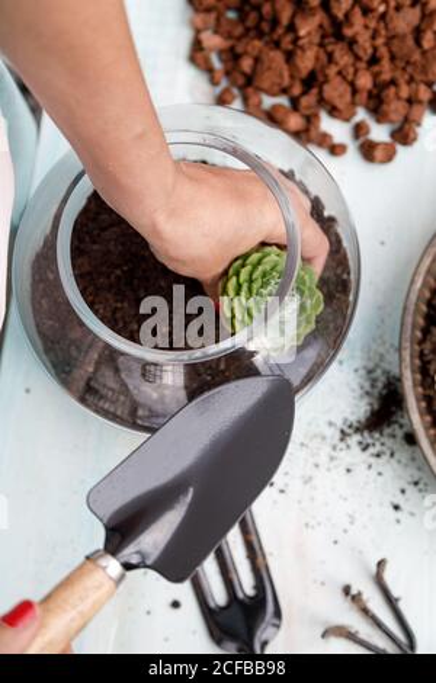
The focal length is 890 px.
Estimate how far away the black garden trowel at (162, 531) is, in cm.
55.2
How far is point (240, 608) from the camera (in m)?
0.65
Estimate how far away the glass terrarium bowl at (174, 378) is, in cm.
61.7
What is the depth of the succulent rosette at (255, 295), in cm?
55.6
